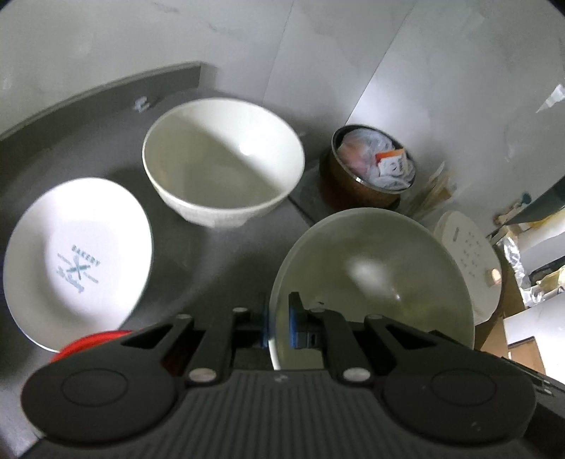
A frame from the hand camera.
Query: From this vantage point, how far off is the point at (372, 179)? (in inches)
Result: 21.9 in
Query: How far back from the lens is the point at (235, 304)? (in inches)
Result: 9.2 in
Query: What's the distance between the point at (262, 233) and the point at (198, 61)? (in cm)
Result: 30.5 cm
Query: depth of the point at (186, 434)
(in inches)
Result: 1.5 in
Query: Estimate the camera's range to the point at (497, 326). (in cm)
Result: 54.5 cm
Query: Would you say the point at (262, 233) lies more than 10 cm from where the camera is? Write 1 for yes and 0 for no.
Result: 1
